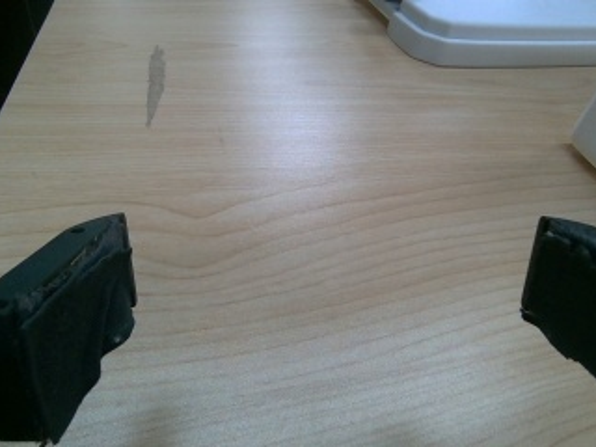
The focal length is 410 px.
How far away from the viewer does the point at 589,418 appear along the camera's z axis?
124 mm

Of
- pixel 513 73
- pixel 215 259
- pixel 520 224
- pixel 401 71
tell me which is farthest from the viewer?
pixel 513 73

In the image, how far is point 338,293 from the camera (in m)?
0.144

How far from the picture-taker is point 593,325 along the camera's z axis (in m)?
0.071

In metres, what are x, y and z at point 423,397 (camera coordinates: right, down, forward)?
(0.038, 0.052, 0.122)

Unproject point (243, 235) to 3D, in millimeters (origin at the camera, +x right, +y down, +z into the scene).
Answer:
(-22, 5, 157)

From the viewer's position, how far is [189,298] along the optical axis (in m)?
0.135

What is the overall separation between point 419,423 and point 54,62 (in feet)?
0.855

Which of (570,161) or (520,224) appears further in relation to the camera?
(570,161)

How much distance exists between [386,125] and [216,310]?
0.482ft

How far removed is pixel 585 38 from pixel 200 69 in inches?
11.28

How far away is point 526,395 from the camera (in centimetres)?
12.6

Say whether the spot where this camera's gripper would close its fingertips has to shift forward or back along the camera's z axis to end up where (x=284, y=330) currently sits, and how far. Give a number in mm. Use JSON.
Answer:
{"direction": "forward", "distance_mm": 19}

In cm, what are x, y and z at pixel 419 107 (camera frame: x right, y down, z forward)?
(7.4, -7.1, 24.7)

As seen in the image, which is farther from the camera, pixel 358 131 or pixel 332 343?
pixel 358 131

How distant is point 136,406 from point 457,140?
200mm

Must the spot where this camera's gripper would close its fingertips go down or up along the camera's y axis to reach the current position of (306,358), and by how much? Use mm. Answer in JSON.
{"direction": "down", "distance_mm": 40}

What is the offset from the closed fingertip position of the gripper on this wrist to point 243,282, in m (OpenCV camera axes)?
(-0.026, 0.019, 0.030)

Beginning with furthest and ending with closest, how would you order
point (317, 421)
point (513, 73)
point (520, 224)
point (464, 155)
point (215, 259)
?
point (513, 73) > point (464, 155) > point (520, 224) > point (215, 259) > point (317, 421)

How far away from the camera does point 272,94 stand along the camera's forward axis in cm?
23.6

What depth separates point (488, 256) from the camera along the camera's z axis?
16.7 centimetres

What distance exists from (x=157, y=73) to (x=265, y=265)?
0.506 ft

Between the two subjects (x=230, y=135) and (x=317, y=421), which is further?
(x=230, y=135)

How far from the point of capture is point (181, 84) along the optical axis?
231 mm

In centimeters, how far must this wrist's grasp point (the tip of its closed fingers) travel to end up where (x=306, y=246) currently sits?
4.6

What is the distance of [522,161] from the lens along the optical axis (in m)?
0.219

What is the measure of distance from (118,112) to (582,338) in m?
0.209
